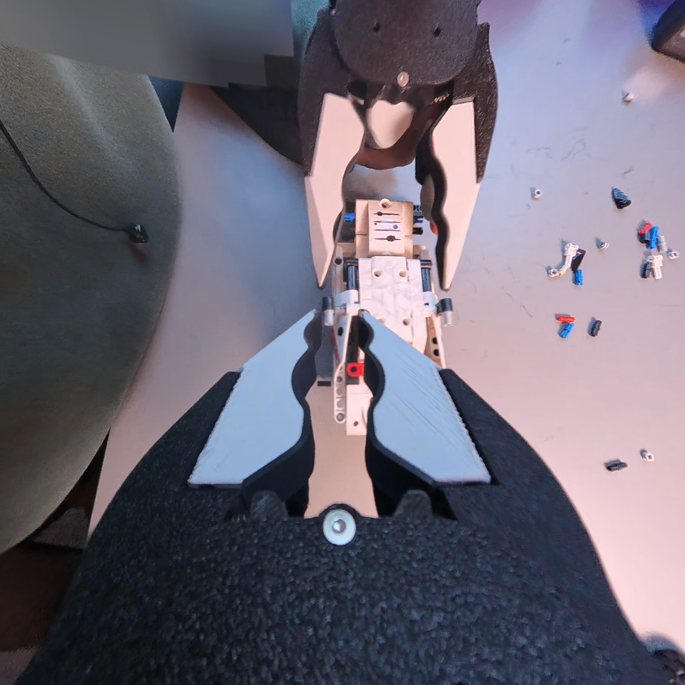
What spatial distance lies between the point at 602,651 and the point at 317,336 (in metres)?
0.112

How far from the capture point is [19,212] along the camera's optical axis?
0.482 ft

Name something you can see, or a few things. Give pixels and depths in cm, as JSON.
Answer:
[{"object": "white perforated beam", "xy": [340, 389], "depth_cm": 18.5}, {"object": "small red connector", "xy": [355, 369], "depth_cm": 17.7}]

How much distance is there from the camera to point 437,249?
0.630 ft

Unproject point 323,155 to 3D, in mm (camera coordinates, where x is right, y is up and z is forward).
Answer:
(-11, 104, 161)

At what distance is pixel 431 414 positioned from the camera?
8.0 centimetres

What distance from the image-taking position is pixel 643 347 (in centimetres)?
27.7

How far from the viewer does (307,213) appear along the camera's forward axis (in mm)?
272

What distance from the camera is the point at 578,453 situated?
0.258 m

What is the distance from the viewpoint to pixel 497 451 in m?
0.070

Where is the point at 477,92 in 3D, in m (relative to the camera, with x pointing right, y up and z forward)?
(0.073, 0.136, 0.156)

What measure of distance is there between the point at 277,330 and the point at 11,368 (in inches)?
6.21

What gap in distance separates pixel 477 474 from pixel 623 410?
0.308m

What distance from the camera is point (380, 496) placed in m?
0.241

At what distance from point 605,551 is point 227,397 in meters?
0.350

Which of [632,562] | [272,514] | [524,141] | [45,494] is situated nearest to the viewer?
[272,514]

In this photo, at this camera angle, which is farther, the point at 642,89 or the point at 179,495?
the point at 642,89

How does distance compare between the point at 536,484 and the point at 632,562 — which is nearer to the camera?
the point at 536,484
